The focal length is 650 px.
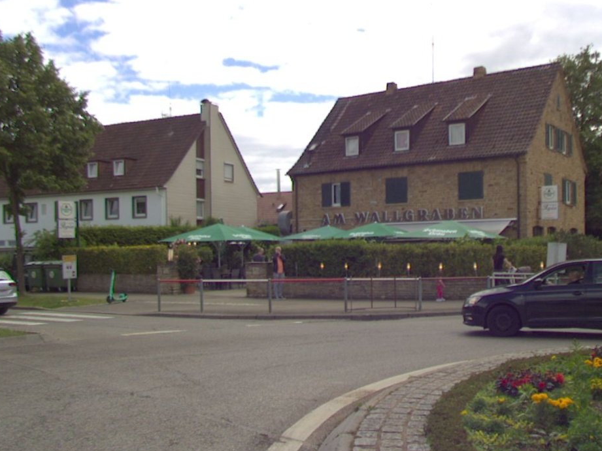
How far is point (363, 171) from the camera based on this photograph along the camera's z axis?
3771cm

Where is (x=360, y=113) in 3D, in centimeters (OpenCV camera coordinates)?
(396, -709, 4266)

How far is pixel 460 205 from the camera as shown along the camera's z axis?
111 feet

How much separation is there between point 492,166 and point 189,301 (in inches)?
673

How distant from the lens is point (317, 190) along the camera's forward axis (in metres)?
39.7

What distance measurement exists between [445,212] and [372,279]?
13.8 m

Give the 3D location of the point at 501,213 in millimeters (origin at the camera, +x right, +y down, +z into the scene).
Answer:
(10191, -598, 32482)

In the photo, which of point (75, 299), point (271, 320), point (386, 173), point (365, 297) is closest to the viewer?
point (271, 320)

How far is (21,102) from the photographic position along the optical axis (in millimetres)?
25015

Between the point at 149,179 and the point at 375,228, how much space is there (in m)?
19.4

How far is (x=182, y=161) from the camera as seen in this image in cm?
4464

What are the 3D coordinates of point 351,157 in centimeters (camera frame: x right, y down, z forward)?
(310, -392, 3888)

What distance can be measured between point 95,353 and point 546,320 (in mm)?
7794

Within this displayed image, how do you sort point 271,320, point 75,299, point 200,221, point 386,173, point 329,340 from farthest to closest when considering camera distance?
point 200,221 → point 386,173 → point 75,299 → point 271,320 → point 329,340

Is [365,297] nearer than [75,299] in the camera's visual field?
Yes

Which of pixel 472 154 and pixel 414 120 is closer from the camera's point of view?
pixel 472 154

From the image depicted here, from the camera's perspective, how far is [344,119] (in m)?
43.1

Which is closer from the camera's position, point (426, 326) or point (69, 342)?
point (69, 342)

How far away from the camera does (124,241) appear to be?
3608cm

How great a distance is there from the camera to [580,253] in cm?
2120

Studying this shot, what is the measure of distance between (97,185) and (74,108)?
777 inches

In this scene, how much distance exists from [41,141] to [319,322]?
1391cm

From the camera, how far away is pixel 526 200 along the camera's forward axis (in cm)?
3167
